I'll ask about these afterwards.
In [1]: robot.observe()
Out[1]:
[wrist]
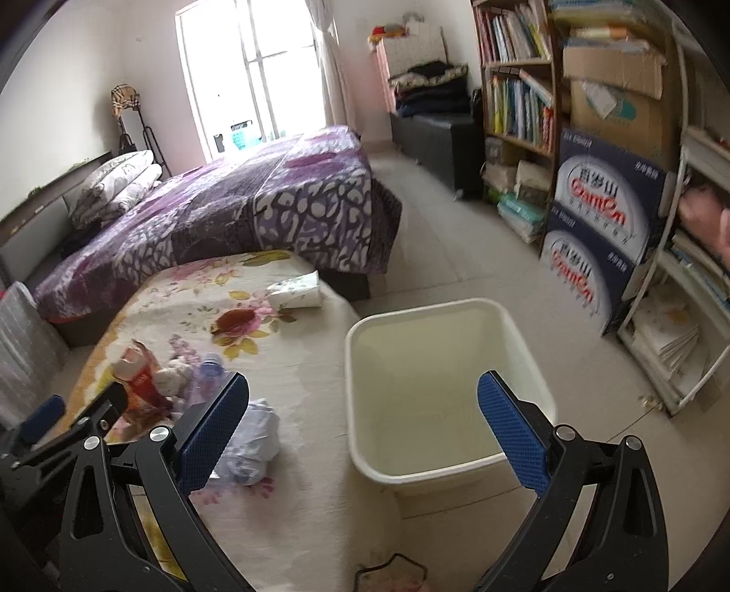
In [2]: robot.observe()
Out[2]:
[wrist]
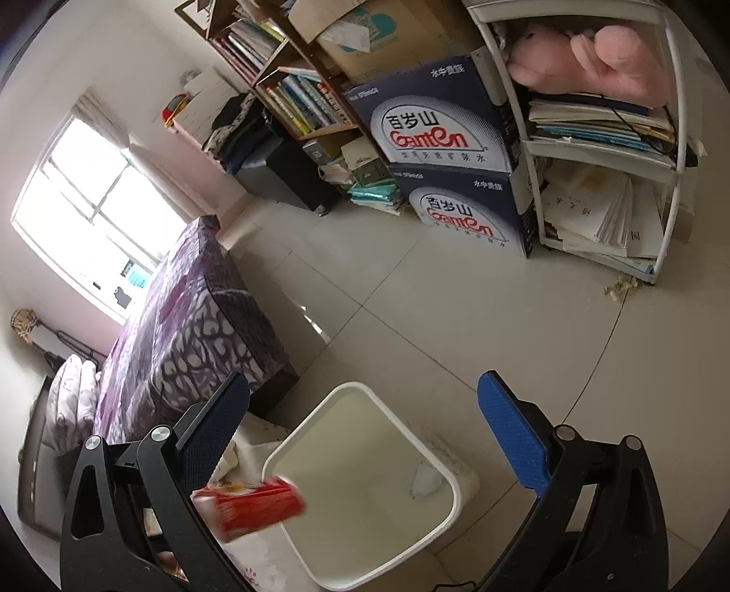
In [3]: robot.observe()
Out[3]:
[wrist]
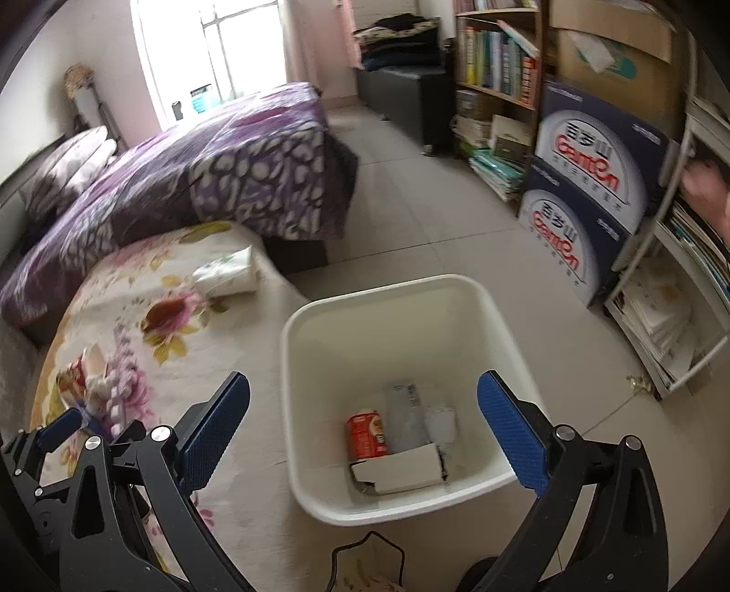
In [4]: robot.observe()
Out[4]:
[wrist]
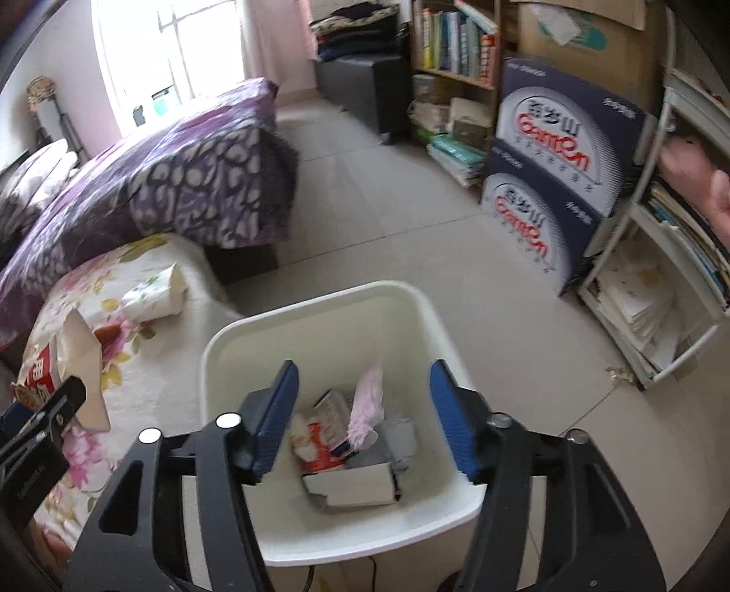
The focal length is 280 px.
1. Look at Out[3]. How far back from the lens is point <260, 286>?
33.2 cm
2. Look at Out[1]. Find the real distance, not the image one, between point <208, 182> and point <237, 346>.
96.1 cm
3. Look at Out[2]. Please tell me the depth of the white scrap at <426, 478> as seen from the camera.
41.1 cm
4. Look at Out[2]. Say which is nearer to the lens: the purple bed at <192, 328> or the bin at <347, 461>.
the bin
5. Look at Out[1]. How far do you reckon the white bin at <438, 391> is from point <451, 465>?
13.4 cm
